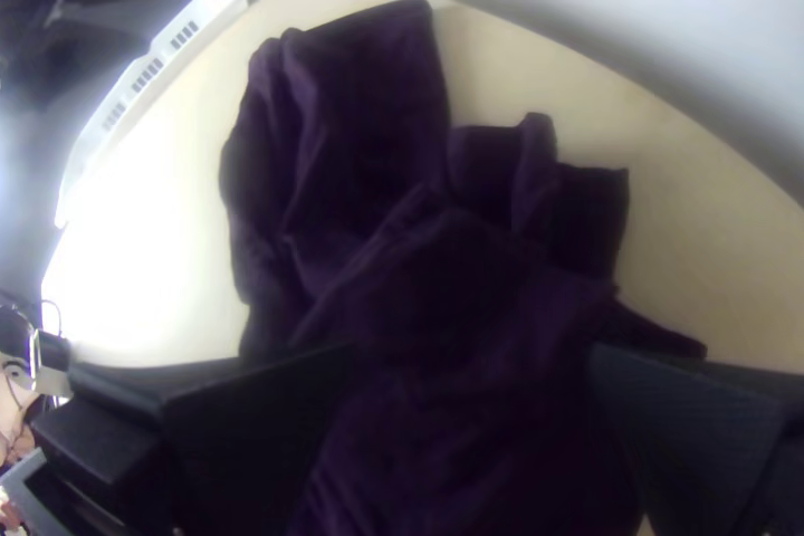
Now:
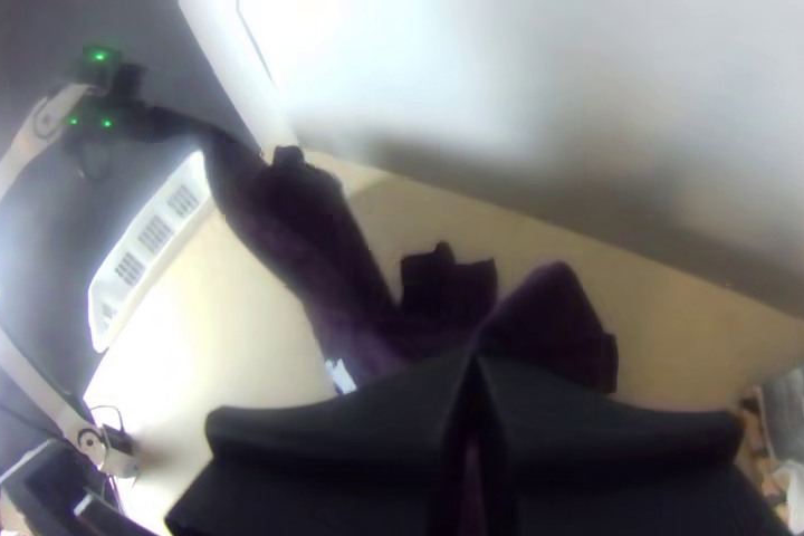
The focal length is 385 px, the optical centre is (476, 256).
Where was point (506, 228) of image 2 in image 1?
[643, 119]
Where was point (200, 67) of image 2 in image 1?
out of view
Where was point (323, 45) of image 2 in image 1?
out of view
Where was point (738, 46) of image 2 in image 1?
out of view
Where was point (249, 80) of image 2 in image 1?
out of view
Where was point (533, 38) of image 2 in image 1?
out of view
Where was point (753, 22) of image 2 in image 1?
out of view
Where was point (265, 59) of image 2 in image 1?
out of view
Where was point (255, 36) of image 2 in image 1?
out of view
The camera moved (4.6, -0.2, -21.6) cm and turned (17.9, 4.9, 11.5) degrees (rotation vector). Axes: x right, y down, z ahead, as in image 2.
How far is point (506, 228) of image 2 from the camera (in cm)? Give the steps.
Same point in image 1: (643, 119)
Lens distortion: too large to triangulate
Estimated depth ≈ 49.2 cm
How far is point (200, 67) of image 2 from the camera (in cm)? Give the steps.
Same point in image 1: out of view, so can't triangulate
Estimated depth ≈ 120.8 cm
